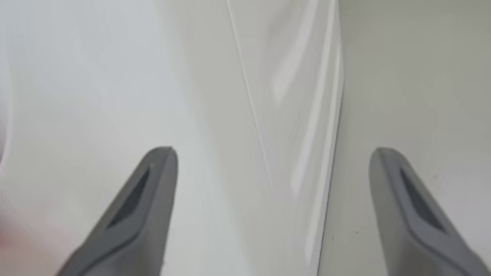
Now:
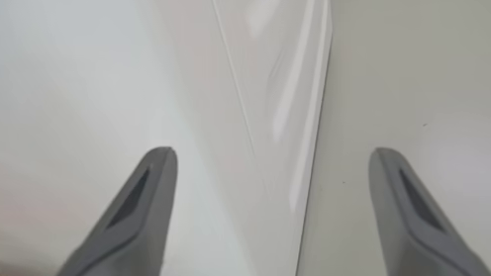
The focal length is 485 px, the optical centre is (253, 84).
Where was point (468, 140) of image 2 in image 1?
[478, 193]
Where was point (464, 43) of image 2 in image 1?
[473, 95]
